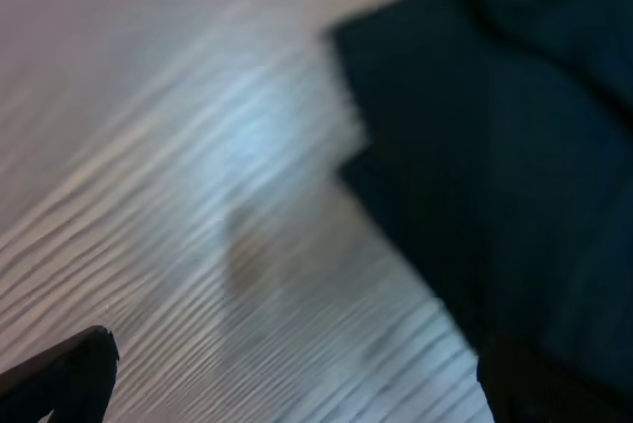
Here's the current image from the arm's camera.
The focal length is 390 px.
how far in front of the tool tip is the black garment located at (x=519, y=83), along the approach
11.2cm

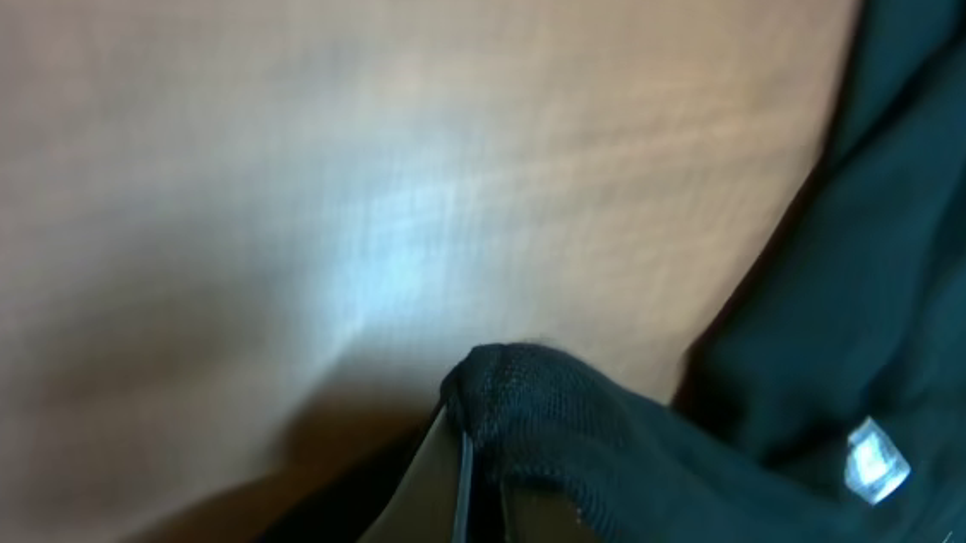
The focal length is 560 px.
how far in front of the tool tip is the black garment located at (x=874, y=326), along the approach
10.0cm

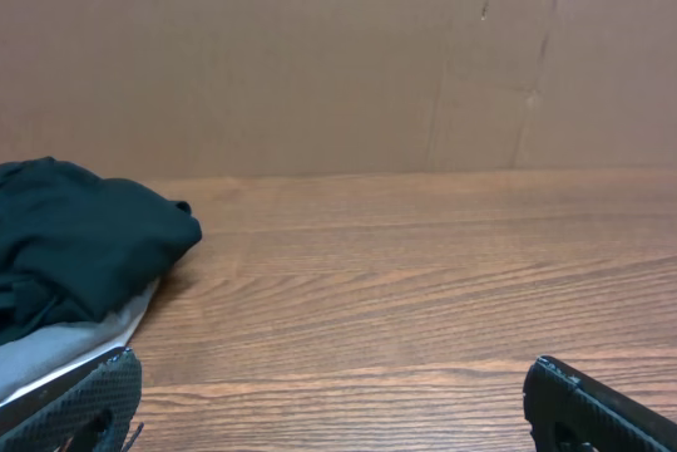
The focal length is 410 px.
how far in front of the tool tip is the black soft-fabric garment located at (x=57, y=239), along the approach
17.1cm

